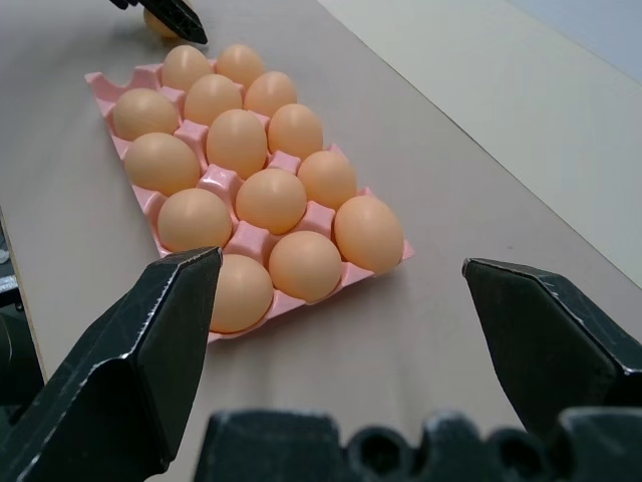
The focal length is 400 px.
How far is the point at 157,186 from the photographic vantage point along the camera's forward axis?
22.7 cm

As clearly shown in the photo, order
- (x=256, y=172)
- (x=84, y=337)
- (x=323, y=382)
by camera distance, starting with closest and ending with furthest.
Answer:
(x=84, y=337), (x=323, y=382), (x=256, y=172)

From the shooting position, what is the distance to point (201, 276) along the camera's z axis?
84 mm

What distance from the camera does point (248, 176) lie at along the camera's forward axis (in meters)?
0.256

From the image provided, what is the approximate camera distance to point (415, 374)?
0.697ft

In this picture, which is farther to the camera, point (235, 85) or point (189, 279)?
point (235, 85)

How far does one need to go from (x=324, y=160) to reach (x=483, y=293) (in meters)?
0.174

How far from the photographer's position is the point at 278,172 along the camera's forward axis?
236 mm

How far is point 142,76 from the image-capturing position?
0.302 m

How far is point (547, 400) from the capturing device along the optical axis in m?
0.070

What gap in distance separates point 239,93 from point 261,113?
2.3cm

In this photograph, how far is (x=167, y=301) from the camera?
6.6cm

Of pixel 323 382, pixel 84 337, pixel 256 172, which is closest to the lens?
pixel 84 337

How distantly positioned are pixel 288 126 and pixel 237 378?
0.166m

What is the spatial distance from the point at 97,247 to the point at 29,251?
3.7cm

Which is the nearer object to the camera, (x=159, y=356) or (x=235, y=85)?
(x=159, y=356)

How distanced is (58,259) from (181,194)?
0.292 feet

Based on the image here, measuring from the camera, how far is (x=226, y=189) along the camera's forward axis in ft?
0.781

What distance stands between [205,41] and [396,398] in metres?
0.371

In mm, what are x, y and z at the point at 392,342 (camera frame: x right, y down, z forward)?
(43, 58, 224)

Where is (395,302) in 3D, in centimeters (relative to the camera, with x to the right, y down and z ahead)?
(4.9, 3.8, 24.3)

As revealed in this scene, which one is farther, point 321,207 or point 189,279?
point 321,207

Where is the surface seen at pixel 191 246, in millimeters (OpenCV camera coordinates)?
(-65, 3, 206)
